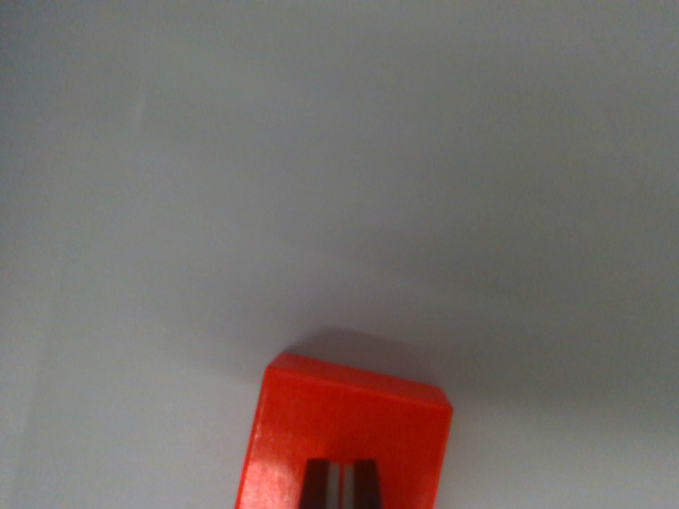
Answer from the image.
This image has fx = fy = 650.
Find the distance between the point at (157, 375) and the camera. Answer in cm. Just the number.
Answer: 17.0
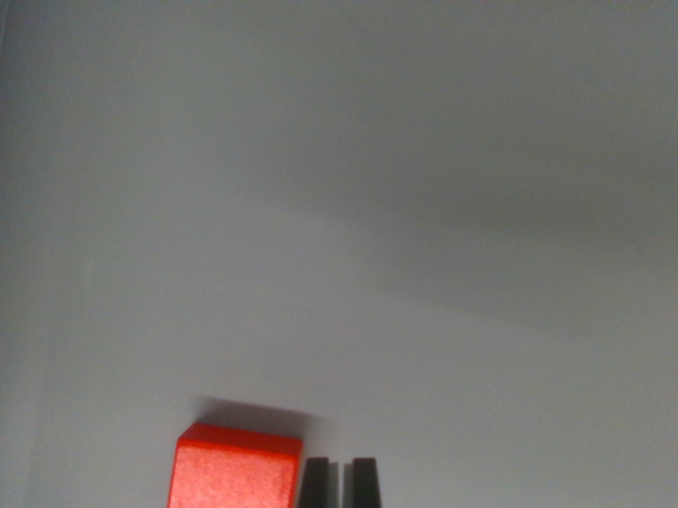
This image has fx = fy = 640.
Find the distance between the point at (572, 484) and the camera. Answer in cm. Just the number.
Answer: 25.1
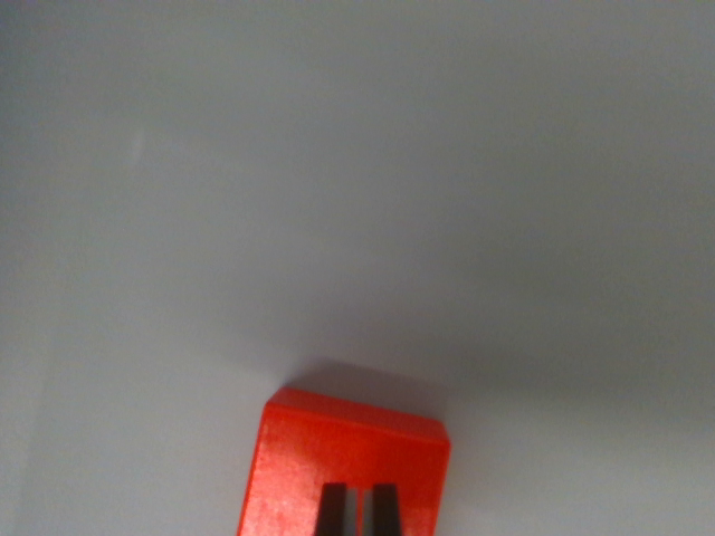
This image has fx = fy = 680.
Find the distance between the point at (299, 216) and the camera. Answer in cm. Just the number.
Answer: 17.6
